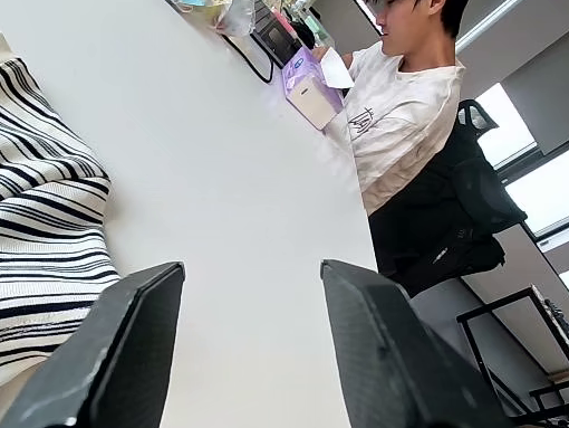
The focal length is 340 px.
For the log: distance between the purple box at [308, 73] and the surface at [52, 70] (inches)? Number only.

18.9

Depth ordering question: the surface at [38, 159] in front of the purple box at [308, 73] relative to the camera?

yes

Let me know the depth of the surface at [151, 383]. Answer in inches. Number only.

2.7

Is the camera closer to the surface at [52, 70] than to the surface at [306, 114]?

yes

